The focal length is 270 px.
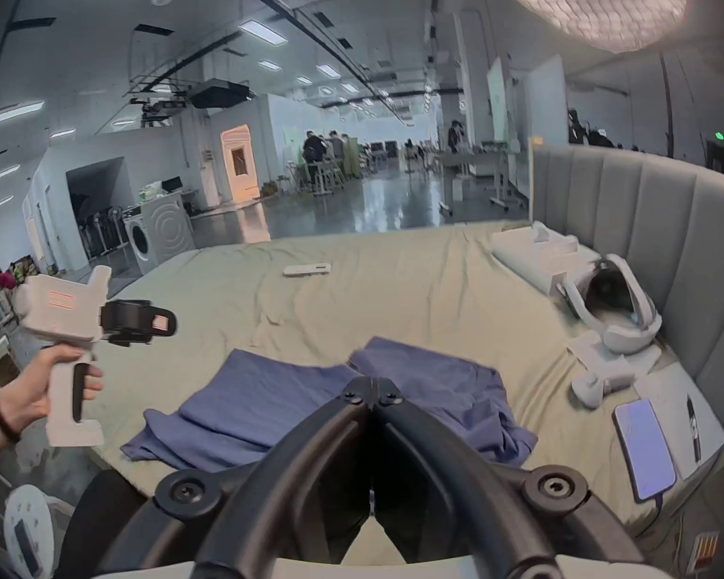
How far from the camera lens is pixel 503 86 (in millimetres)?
2642

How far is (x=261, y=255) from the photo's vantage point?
3.610ft

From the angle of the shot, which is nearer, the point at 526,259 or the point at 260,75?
the point at 526,259

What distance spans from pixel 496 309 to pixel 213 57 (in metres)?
8.545

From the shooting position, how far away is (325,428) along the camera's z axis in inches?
2.92

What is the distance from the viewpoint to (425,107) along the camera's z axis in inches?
218.90

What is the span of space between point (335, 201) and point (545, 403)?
4.761 meters

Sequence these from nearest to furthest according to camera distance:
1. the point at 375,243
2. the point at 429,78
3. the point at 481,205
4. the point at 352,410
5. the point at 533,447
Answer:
1. the point at 352,410
2. the point at 533,447
3. the point at 375,243
4. the point at 481,205
5. the point at 429,78

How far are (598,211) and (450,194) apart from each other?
3.288m

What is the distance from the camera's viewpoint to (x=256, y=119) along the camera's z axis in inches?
230.55

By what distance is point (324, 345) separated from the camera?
533 millimetres

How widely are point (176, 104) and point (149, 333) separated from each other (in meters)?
8.278

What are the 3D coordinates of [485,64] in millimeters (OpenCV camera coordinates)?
(2638, -4735, 3893)

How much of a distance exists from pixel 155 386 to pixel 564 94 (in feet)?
10.646

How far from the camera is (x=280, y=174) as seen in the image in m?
6.392

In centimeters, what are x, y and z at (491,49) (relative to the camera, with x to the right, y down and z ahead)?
(278.5, -509.7, 368.2)

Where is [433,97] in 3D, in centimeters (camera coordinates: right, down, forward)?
(179.5, -479.0, 538.0)

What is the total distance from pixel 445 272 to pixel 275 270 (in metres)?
0.575

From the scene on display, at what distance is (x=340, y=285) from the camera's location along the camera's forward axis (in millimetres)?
753

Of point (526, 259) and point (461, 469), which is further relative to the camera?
point (526, 259)

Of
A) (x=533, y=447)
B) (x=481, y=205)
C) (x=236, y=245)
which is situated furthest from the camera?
(x=481, y=205)

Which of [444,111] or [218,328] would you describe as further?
[444,111]

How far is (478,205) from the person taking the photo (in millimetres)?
3200
